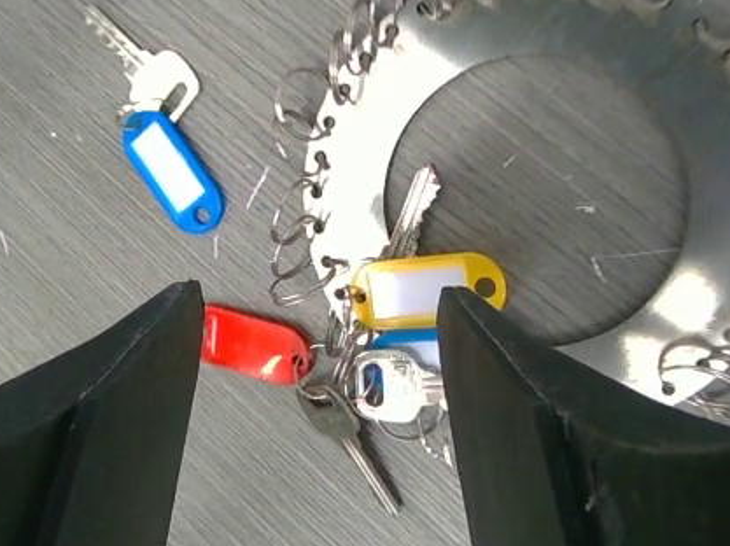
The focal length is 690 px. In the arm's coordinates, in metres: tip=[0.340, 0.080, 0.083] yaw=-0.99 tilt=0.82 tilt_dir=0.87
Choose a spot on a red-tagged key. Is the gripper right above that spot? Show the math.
Red-tagged key: pixel (261, 349)
Spot straight below the gripper: (387, 254)
Gap right in the picture ~ -0.045 m
Gap up in the picture ~ -0.036 m
Picture right, in the arm's axes = (cos(yaw), sin(yaw)) = (cos(-0.99), sin(-0.99)) = (0.549, -0.836)
Picture up, in the arm's axes = (-sin(yaw), cos(yaw)) = (0.836, 0.549)
Move = gap right * picture right + gap up * picture up = -0.045 * (0.549, -0.836) + (-0.036) * (0.836, 0.549) = (-0.055, 0.018) m
Goal = tip + move = (0.340, 0.080) + (-0.055, 0.018) = (0.285, 0.098) m
Length of the move = sqrt((-0.055)**2 + 0.018**2) = 0.058 m
Lined up (within 0.02 m)? 0.058 >= 0.02, so no
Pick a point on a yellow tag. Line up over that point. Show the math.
Yellow tag: pixel (394, 289)
Spot straight below the gripper: (387, 254)
Gap right in the picture ~ 0.003 m
Gap up in the picture ~ -0.010 m
Picture right, in the arm's axes = (cos(yaw), sin(yaw)) = (cos(-0.99), sin(-0.99)) = (0.549, -0.836)
Picture up, in the arm's axes = (-sin(yaw), cos(yaw)) = (0.836, 0.549)
Move = gap right * picture right + gap up * picture up = 0.003 * (0.549, -0.836) + (-0.010) * (0.836, 0.549) = (-0.007, -0.008) m
Goal = tip + move = (0.340, 0.080) + (-0.007, -0.008) = (0.333, 0.072) m
Length of the move = sqrt((-0.007)**2 + (-0.008)**2) = 0.011 m
Lined up to begin with (within 0.02 m)? 0.011 < 0.02, so yes
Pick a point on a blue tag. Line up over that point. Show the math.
Blue tag: pixel (156, 147)
Spot straight below the gripper: (387, 254)
Gap right in the picture ~ -0.082 m
Gap up in the picture ~ 0.034 m
Picture right, in the arm's axes = (cos(yaw), sin(yaw)) = (cos(-0.99), sin(-0.99)) = (0.549, -0.836)
Picture up, in the arm's axes = (-sin(yaw), cos(yaw)) = (0.836, 0.549)
Move = gap right * picture right + gap up * picture up = -0.082 * (0.549, -0.836) + 0.034 * (0.836, 0.549) = (-0.017, 0.087) m
Goal = tip + move = (0.340, 0.080) + (-0.017, 0.087) = (0.323, 0.167) m
Length of the move = sqrt((-0.017)**2 + 0.087**2) = 0.089 m
Lined up to begin with (within 0.02 m)? 0.089 >= 0.02, so no
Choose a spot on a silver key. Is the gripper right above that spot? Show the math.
Silver key: pixel (328, 412)
Spot straight below the gripper: (387, 254)
Gap right in the picture ~ -0.023 m
Gap up in the picture ~ -0.057 m
Picture right, in the arm's axes = (cos(yaw), sin(yaw)) = (cos(-0.99), sin(-0.99)) = (0.549, -0.836)
Picture up, in the arm's axes = (-sin(yaw), cos(yaw)) = (0.836, 0.549)
Move = gap right * picture right + gap up * picture up = -0.023 * (0.549, -0.836) + (-0.057) * (0.836, 0.549) = (-0.060, -0.012) m
Goal = tip + move = (0.340, 0.080) + (-0.060, -0.012) = (0.280, 0.068) m
Length of the move = sqrt((-0.060)**2 + (-0.012)**2) = 0.061 m
Lined up (within 0.02 m)? 0.061 >= 0.02, so no
